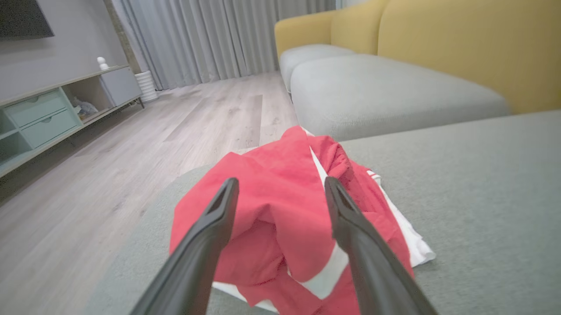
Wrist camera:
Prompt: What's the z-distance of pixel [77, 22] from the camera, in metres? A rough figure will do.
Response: ~2.04m

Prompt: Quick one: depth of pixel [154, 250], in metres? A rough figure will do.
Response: ~0.27m

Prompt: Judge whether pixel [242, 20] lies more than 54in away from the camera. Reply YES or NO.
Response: YES

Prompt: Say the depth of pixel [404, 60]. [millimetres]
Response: ~1146mm

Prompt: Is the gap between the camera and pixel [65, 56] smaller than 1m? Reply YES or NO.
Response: NO

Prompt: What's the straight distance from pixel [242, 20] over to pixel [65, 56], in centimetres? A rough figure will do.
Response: ~212cm

